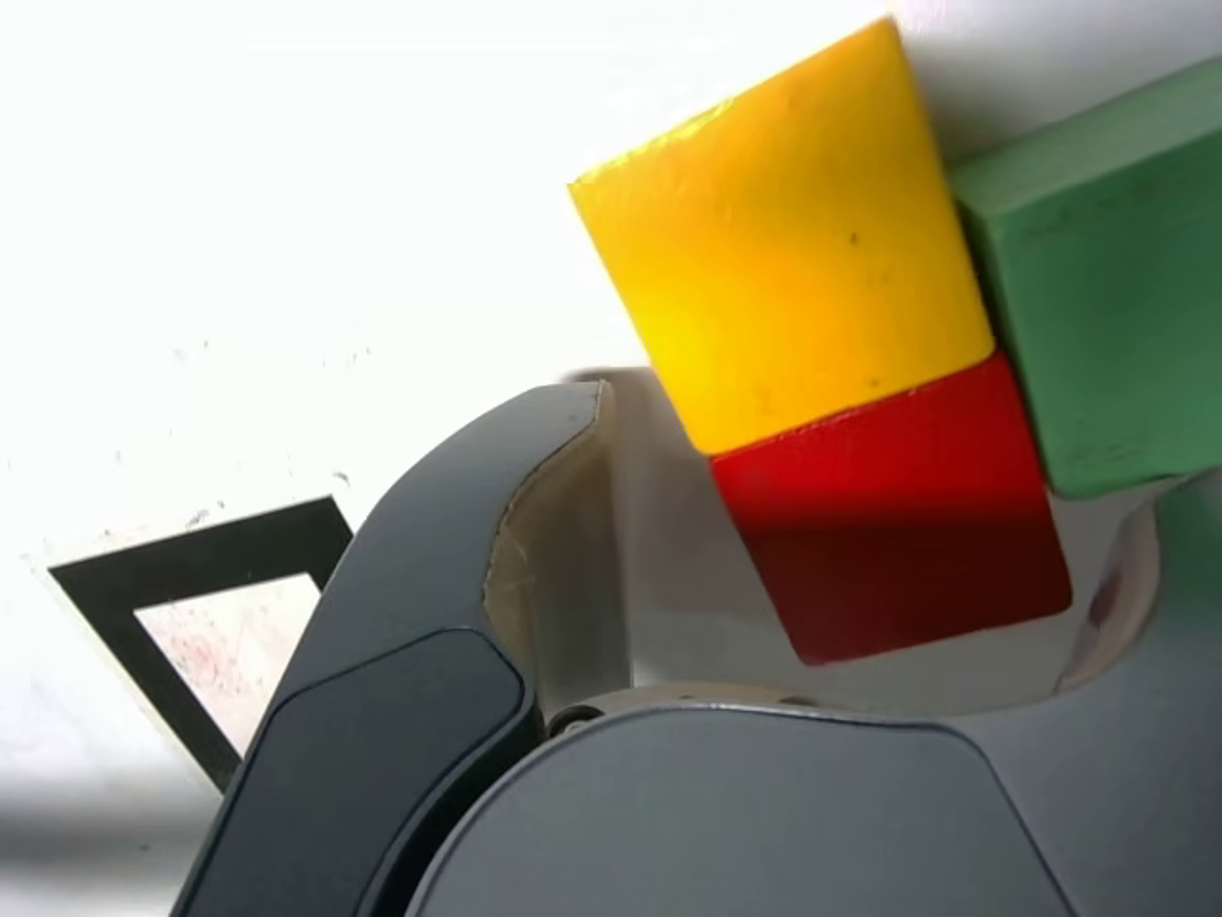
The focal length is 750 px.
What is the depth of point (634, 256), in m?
0.095
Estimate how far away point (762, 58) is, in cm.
11.5
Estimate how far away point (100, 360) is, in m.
0.166
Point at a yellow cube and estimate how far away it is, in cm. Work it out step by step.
Location: (778, 239)
Endpoints: (638, 330), (945, 183)
Apparent size = sqrt((945 - 638)^2 + (330 - 183)^2) = 340 px
Real size: about 4.0 cm
Distance = focal length * real size / apparent size = 750 * 4.0 / 340 = 8.8 cm
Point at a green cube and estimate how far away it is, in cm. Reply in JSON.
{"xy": [1093, 218], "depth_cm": 8.1}
